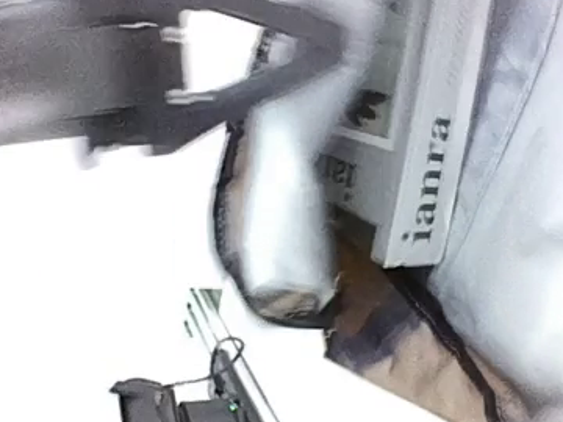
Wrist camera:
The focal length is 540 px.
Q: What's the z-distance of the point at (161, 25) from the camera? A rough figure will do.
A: It's about 6 inches away.
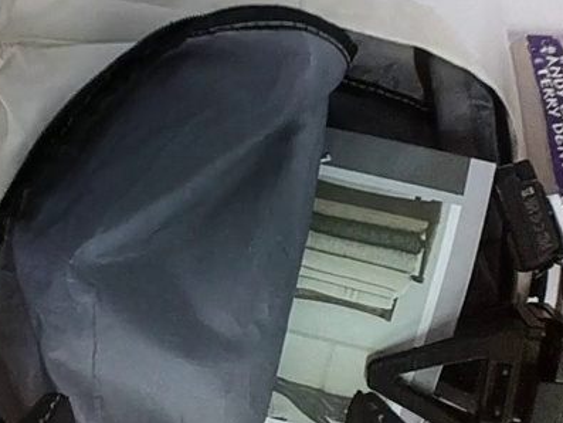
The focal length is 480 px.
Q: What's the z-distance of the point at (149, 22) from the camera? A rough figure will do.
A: It's about 9 inches away.
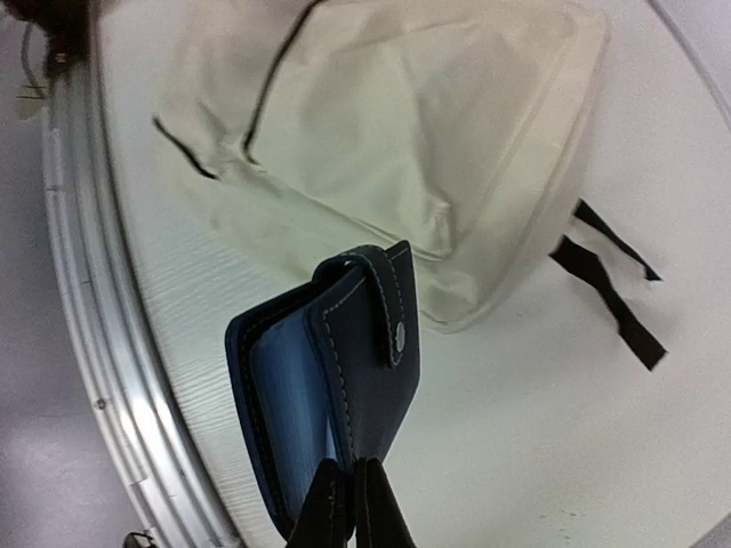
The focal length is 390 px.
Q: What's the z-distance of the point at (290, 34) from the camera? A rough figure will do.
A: It's about 9 inches away.
